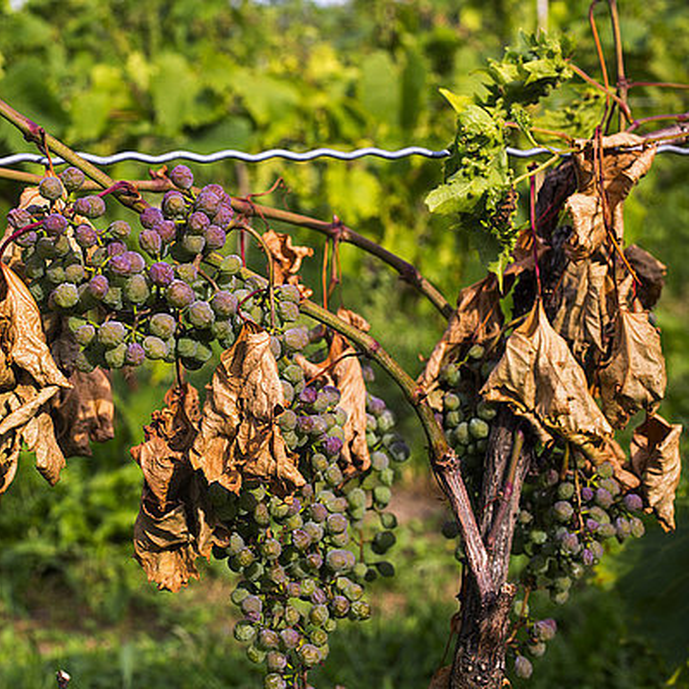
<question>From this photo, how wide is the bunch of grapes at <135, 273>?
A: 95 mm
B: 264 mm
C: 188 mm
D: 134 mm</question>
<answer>A</answer>
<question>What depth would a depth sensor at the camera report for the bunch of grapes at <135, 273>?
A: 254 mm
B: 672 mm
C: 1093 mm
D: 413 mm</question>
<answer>B</answer>
